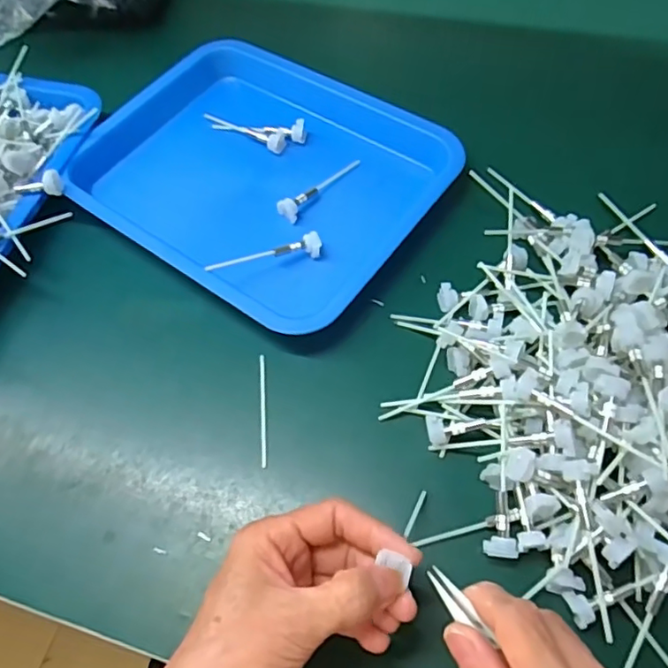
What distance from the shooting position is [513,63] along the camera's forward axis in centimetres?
68.9

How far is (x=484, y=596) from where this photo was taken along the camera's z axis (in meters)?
0.240

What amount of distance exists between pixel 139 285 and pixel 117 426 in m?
0.106

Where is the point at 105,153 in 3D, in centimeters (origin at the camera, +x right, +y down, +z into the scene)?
(-20.0, -15.8, 49.4)

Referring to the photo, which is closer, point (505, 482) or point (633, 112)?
point (505, 482)

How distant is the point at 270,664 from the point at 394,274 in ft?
0.895

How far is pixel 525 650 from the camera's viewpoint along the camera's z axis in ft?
0.700

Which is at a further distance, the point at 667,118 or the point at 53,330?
the point at 667,118

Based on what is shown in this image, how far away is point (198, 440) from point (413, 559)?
170 mm

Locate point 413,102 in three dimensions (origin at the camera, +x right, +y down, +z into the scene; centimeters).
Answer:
(10.9, -32.0, 78.0)

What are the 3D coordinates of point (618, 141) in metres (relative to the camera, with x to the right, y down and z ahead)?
(0.306, -0.207, 0.609)

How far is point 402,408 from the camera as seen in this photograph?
0.366 metres

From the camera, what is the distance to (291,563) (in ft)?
0.881

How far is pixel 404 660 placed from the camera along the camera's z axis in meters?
0.297

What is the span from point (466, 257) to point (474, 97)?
400 millimetres

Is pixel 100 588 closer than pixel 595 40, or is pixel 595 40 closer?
pixel 100 588

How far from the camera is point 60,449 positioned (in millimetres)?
376

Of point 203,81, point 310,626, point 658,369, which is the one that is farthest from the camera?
point 203,81

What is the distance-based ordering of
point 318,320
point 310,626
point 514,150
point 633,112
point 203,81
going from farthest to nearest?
1. point 514,150
2. point 633,112
3. point 203,81
4. point 318,320
5. point 310,626

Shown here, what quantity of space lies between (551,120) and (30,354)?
60.9 cm

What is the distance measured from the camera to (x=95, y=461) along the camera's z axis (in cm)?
37.0

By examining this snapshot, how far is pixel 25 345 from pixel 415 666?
339 millimetres

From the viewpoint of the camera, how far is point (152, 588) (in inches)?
12.86
